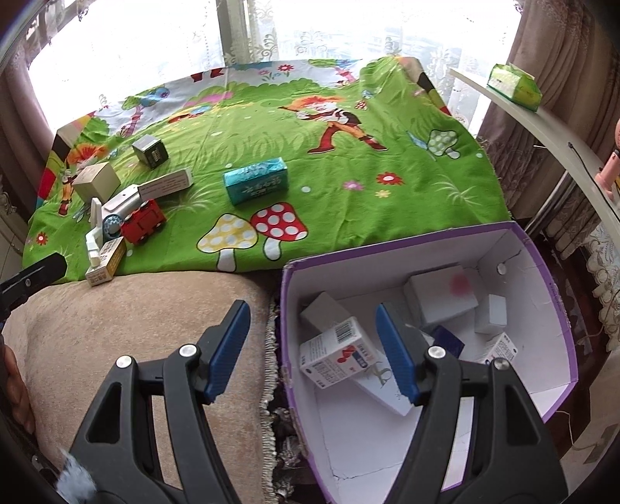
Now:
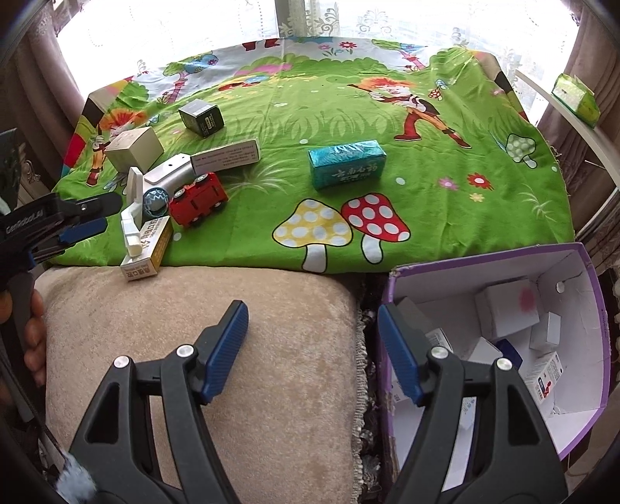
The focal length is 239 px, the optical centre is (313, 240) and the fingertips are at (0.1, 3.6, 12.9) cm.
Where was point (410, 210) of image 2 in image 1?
[310, 213]
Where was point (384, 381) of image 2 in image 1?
[282, 358]
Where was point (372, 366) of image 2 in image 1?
[279, 348]
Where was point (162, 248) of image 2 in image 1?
[116, 261]
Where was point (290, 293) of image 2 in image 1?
[201, 286]
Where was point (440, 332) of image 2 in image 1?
[352, 320]
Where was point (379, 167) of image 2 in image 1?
[283, 180]
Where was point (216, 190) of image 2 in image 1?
[156, 213]
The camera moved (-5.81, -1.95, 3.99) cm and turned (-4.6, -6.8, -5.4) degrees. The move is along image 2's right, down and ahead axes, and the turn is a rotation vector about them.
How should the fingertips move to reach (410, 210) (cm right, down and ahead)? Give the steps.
Match in image 1: (310, 213)
Lens distortion: too large to triangulate
Depth by eye ~ 20.5 cm
Right of the camera ~ 8.8 cm
Down from the camera ~ -2.8 cm
Offset = (right, down, depth) - fingertips = (8.8, -2.8, 20.5) - (0.1, 3.6, 12.9) = (8.7, -6.4, 7.6) cm
Would the fingertips close on that exact spot? no
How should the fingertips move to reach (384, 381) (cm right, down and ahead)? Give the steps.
Match in image 1: (282, 358)
Lens distortion: too large to triangulate
Depth by eye ~ 13.4 cm
Right of the camera ~ 4.7 cm
Down from the camera ~ 9.3 cm
Offset = (right, down, depth) - fingertips = (4.7, 9.3, 13.4) - (0.1, 3.6, 12.9) = (4.6, 5.7, 0.5) cm
Would the fingertips close on that exact spot? no
